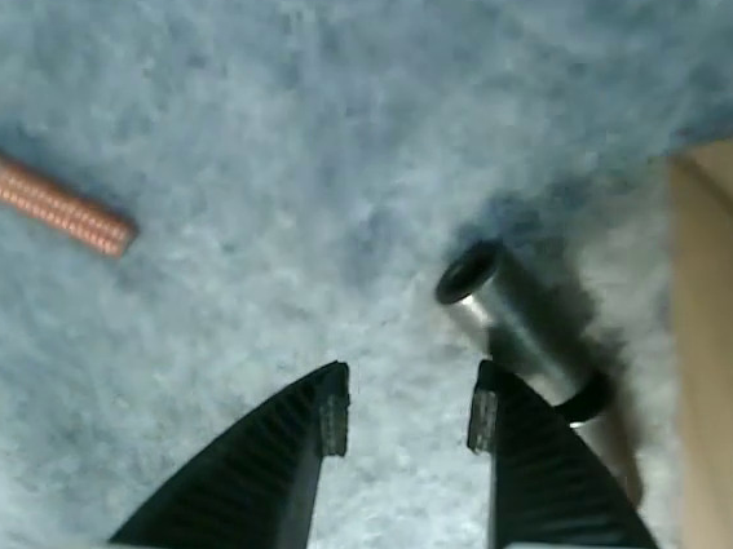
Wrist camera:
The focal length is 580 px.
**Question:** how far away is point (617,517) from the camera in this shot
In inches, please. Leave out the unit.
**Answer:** 3.2

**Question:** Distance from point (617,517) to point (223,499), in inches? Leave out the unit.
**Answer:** 2.2

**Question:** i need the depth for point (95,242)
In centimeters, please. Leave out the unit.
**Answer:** 13.4

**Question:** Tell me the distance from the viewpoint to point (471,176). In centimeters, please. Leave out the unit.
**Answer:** 11.9

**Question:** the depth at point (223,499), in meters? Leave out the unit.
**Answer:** 0.087

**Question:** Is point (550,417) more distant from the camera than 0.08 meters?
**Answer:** yes

